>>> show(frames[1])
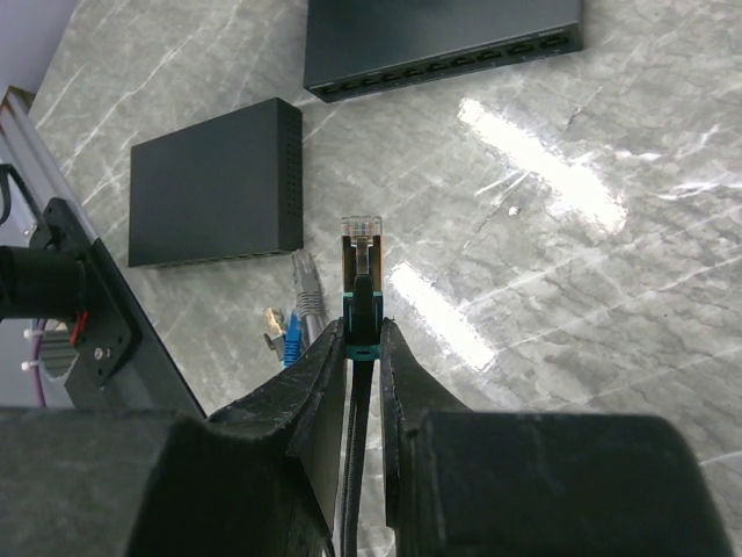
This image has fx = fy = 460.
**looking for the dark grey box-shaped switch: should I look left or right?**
Left

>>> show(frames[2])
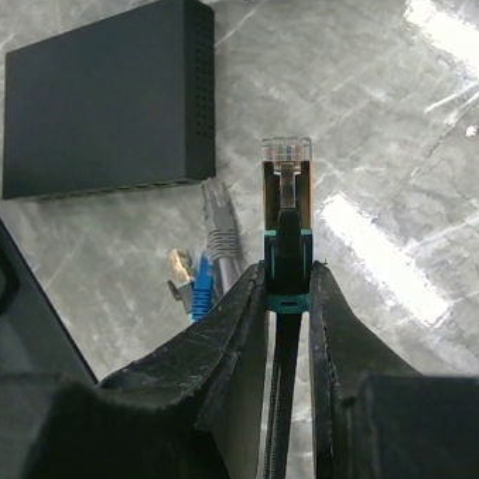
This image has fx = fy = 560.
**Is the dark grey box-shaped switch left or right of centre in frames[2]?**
Left

